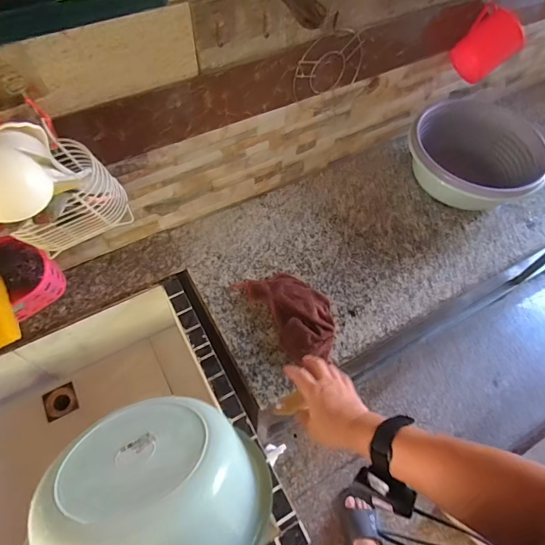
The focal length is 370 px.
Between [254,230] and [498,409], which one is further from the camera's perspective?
[498,409]

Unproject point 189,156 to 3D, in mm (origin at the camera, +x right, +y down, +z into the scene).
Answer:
(-152, -213, 686)

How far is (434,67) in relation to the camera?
86.9 centimetres

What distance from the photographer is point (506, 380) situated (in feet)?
4.989

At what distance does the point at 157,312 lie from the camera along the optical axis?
87.5 cm

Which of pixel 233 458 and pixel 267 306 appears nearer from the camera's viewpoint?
pixel 233 458

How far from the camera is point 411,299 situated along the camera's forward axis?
0.768m

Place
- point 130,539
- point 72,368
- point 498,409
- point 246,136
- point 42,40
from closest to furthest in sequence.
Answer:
point 130,539 → point 42,40 → point 246,136 → point 72,368 → point 498,409

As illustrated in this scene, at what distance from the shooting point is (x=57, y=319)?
0.692 m

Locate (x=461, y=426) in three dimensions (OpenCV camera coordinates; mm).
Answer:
(711, 580, 1408)

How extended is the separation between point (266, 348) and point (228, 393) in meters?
0.104

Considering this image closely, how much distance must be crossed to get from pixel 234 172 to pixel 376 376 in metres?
1.023

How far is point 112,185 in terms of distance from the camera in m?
0.542

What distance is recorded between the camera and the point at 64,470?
1.449 ft

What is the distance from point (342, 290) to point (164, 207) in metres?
0.399

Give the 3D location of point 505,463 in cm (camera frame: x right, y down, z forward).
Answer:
(21.1, 17.3, 33.9)

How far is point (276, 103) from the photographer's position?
27.32 inches

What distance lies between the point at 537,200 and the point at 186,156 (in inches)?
34.49

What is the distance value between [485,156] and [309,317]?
66.2 cm

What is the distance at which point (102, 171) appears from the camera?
1.698 feet

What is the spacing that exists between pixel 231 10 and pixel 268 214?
0.409 m

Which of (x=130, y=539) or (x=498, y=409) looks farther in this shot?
(x=498, y=409)

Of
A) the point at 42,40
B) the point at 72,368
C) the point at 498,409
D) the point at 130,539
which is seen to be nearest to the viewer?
the point at 130,539
